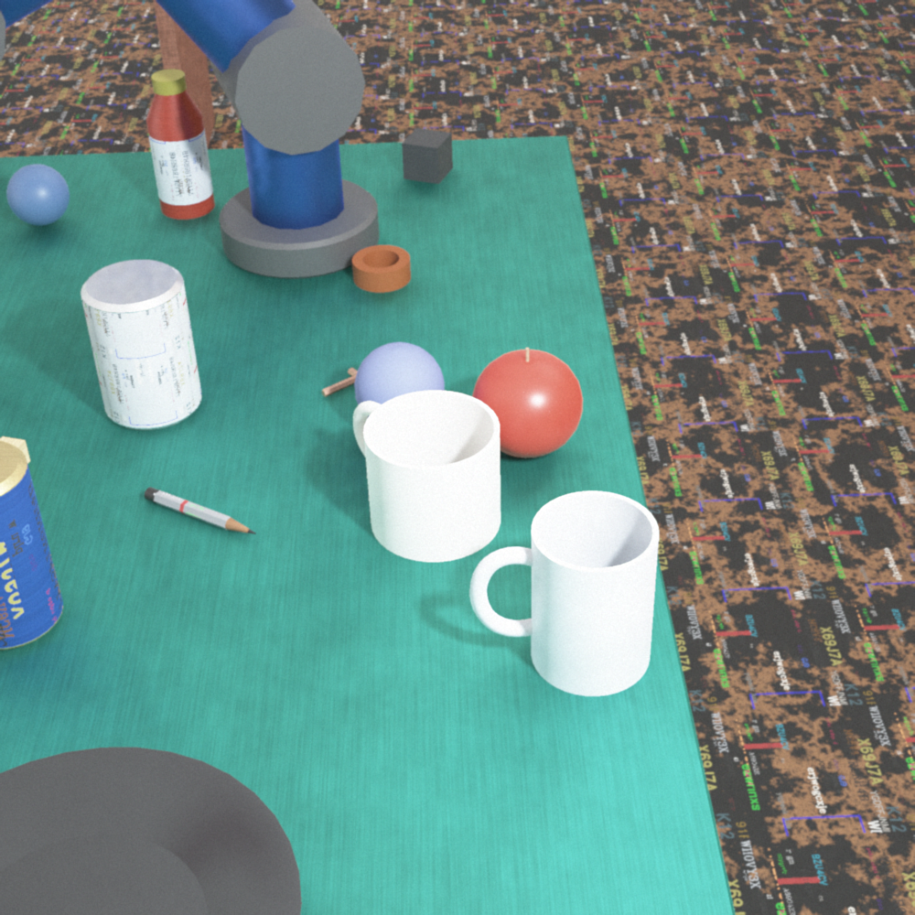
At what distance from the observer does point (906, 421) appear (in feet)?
8.343

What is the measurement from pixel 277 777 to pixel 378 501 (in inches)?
8.35

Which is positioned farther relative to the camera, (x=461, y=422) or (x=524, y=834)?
(x=461, y=422)

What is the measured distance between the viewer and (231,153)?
1.489 m

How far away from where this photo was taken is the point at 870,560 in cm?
224.8

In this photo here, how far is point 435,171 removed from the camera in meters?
1.412

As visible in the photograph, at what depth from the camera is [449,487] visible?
92.7cm

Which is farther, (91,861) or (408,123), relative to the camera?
(408,123)

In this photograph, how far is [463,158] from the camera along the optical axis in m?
1.463

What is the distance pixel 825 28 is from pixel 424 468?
11.639 ft

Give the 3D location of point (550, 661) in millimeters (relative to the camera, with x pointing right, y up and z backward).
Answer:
(55, -121, -858)

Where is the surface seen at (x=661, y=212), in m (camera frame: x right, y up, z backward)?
(0.452, 0.544, -3.205)

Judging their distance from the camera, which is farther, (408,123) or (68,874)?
(408,123)

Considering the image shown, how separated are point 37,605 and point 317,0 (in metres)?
3.790

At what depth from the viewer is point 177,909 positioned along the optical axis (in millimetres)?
742

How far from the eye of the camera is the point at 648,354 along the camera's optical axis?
274.0 centimetres

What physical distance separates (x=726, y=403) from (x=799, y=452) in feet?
0.600

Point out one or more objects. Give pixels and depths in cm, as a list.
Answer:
- can [142,343]: 104.5 cm
- pencil [194,511]: 100.1 cm
